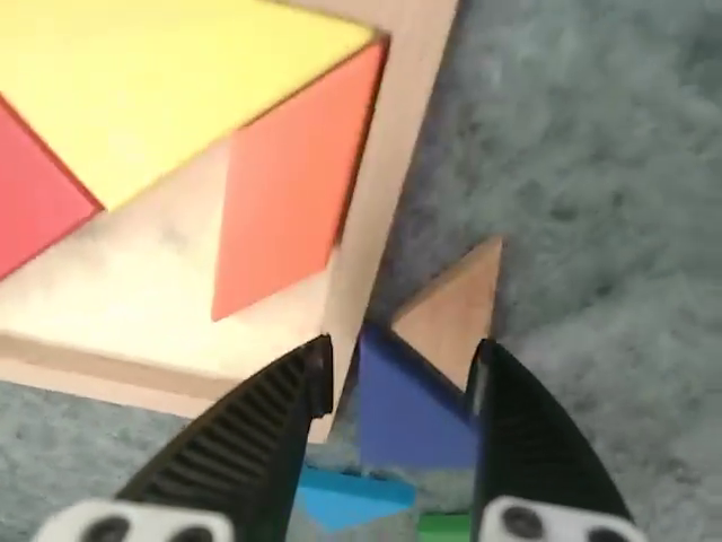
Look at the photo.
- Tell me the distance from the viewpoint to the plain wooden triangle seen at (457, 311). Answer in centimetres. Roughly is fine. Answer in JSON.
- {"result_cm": 13}
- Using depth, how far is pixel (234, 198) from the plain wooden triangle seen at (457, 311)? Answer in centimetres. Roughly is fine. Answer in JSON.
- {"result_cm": 6}
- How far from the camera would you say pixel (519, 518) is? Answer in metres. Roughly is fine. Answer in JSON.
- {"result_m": 0.07}
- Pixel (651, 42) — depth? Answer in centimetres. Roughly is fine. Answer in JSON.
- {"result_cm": 10}
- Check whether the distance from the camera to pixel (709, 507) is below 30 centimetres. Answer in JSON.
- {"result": true}
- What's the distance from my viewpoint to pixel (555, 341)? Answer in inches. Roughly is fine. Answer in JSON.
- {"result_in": 5}
